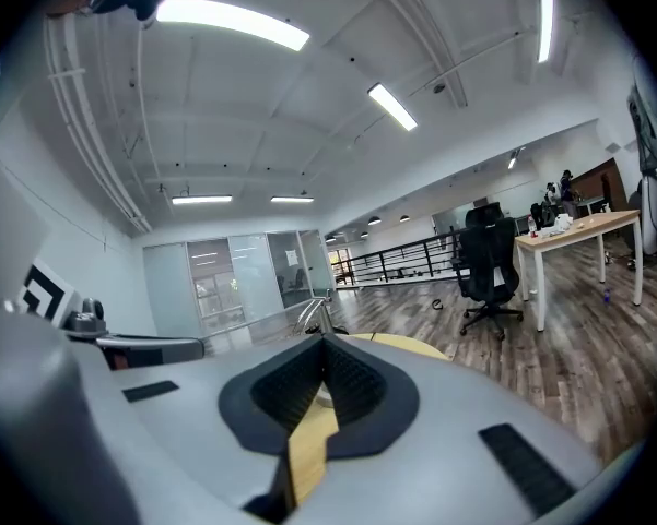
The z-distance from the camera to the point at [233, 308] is 384 centimetres.
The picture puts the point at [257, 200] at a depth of 462 centimetres.
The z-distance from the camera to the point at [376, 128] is 293 centimetres.
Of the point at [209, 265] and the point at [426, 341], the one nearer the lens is the point at [426, 341].
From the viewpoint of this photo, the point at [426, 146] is 282 centimetres away.
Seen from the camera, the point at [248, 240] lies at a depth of 436 centimetres.
